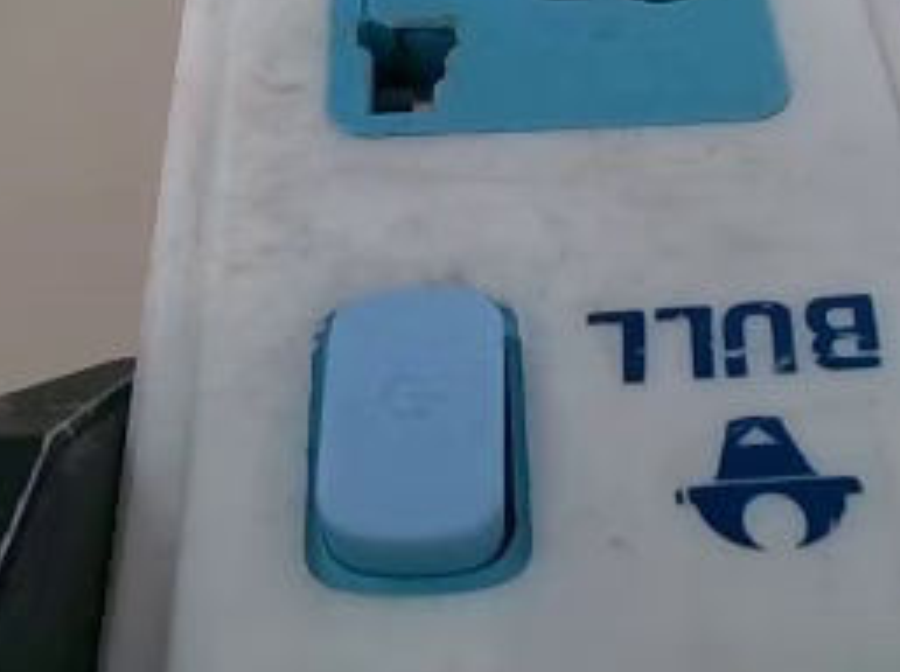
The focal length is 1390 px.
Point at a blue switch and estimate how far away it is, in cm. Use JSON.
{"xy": [418, 369], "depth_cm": 8.0}
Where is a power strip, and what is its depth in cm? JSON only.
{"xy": [597, 533], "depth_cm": 7.7}
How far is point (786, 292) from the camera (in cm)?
8.6
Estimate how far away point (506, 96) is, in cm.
9.7
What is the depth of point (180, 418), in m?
0.082
